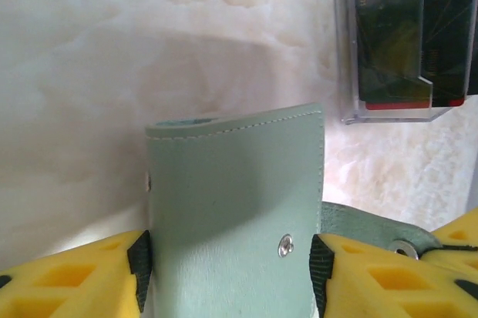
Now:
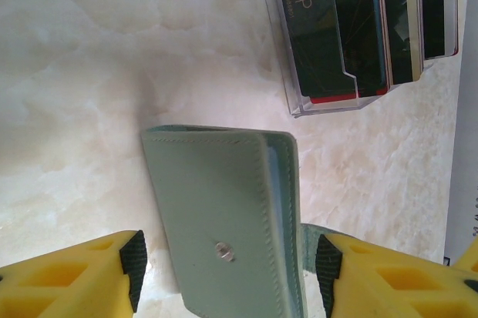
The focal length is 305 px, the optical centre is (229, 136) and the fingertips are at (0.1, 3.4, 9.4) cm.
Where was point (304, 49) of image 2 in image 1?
[371, 45]
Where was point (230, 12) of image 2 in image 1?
out of view
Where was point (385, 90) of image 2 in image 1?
[460, 101]
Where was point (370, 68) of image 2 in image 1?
[452, 74]
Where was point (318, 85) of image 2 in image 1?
[382, 89]
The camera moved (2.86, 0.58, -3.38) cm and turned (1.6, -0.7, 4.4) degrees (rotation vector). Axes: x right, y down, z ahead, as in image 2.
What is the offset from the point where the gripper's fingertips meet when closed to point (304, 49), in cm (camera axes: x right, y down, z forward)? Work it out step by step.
In image 1: (371, 45)
Lens distortion: small
With the camera's turn undone = (371, 45) rotated by (-1.6, 0.7, -4.4) degrees = (367, 43)
Parallax in x = 367 − 304 = 63 px
Pixels from centre = 367 − 229 = 138 px
Depth = (focal length × move right − pixels from centre × move ahead) ÷ parallax = (305 × 2.86 − 138 × (-3.38)) ÷ 63 = (872.3 − (-466.44)) ÷ 63 = 1338.74 ÷ 63 = 21.2 cm
Right of the camera = (x − centre x) × depth ÷ focal length = (304 − 229) × 21.2 ÷ 305 = 5.2 cm
Down from the camera = (y − centre y) × depth ÷ focal length = (49 − 136) × 21.2 ÷ 305 = -6.0 cm
From the fingertips = (right, down, depth) − fingertips = (5.2, -6.0, 21.2) − (0.1, 3.4, 9.4) = (5.1, -9.4, 11.8) cm
Between the fingers? no
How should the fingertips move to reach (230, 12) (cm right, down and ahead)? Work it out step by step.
In image 1: out of view, so can't triangulate
Estimated depth ≈ 18.4 cm
Right of the camera = (x − centre x) × depth ÷ focal length = (230 − 229) × 18.4 ÷ 305 = 0.1 cm
Down from the camera = (y − centre y) × depth ÷ focal length = (12 − 136) × 18.4 ÷ 305 = -7.5 cm
From the fingertips = (right, down, depth) − fingertips = (0.1, -7.5, 18.4) − (0.1, 3.4, 9.4) = (0.0, -10.9, 9.0) cm
Between the fingers? no
